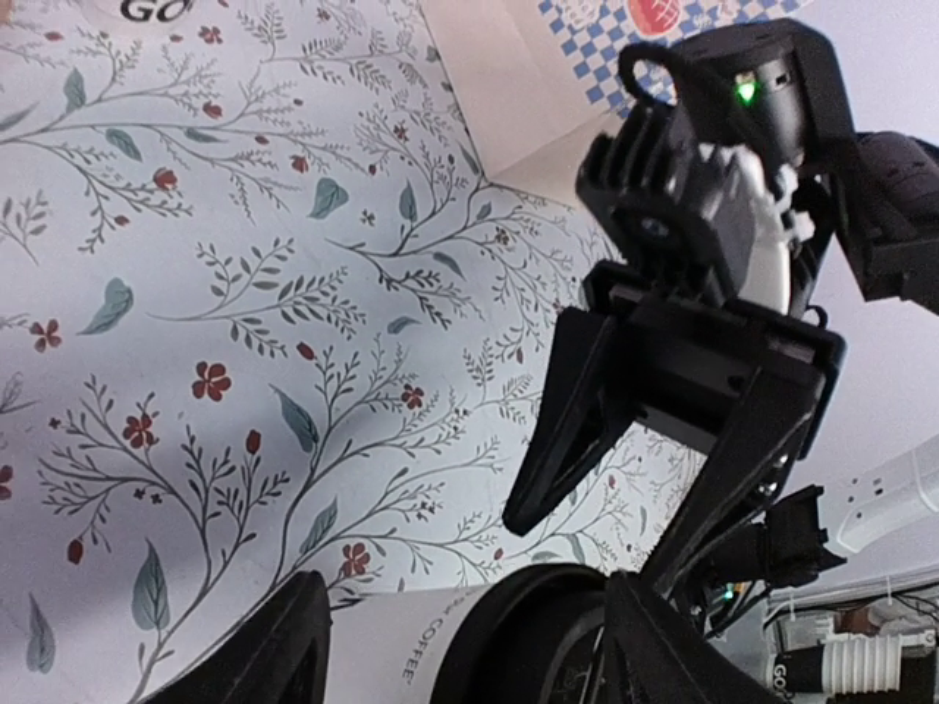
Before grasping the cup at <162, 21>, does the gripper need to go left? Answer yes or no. Yes.
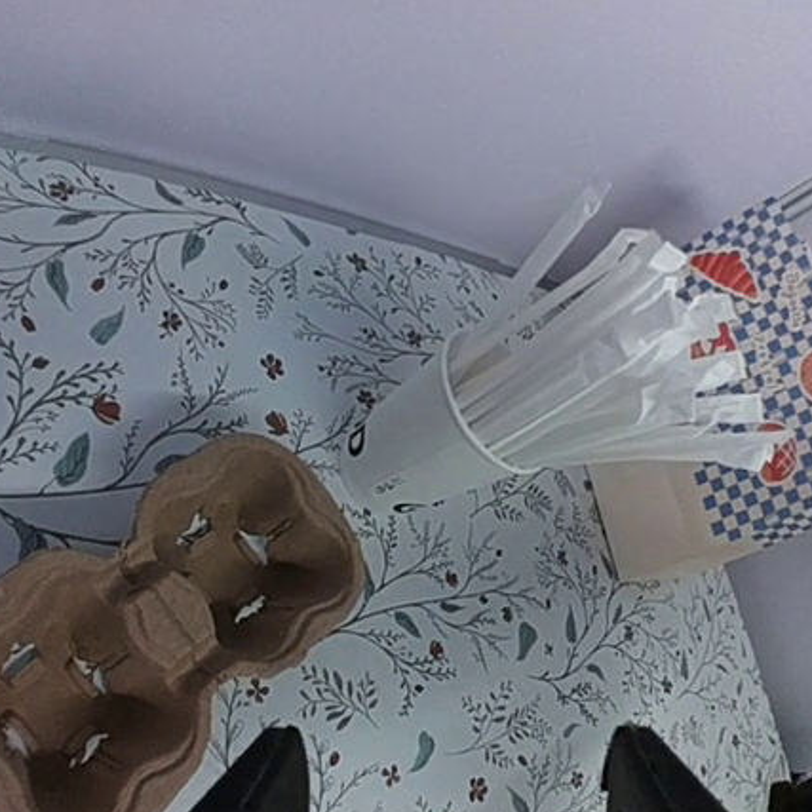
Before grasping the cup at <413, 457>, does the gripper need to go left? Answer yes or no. Yes.
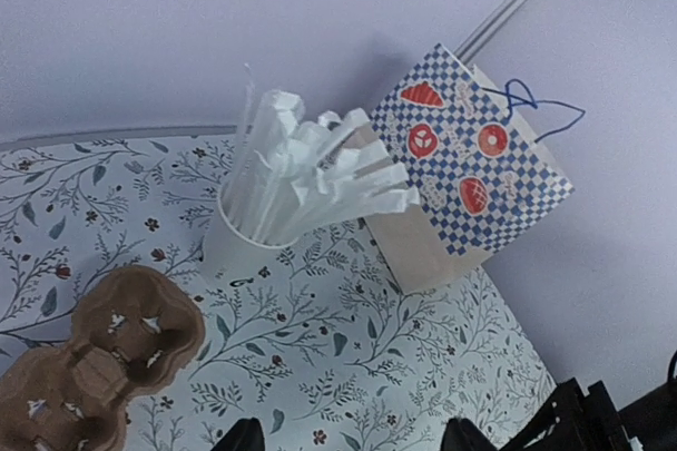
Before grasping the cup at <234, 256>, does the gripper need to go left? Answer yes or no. Yes.
